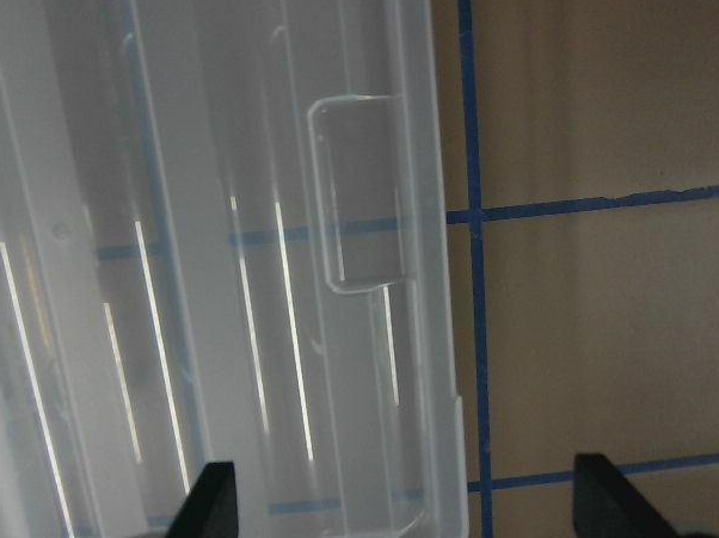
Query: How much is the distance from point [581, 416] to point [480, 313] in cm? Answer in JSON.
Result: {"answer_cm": 13.3}
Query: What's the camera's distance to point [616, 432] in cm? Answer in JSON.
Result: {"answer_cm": 48.8}
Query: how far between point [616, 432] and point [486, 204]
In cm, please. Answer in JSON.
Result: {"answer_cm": 23.7}
